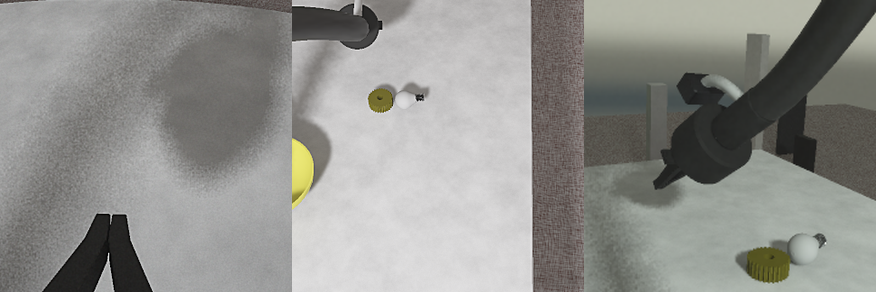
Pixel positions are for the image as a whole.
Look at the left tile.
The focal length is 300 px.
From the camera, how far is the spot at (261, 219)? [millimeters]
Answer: Around 180 mm.
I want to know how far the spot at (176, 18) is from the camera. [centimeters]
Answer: Around 31.6 cm.
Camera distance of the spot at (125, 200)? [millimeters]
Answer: Maybe 196 mm.
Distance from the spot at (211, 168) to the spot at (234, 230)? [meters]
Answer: Close to 0.047 m.
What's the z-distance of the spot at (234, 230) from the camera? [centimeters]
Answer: The spot at (234, 230) sits about 17.8 cm away.
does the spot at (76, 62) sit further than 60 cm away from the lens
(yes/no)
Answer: No.
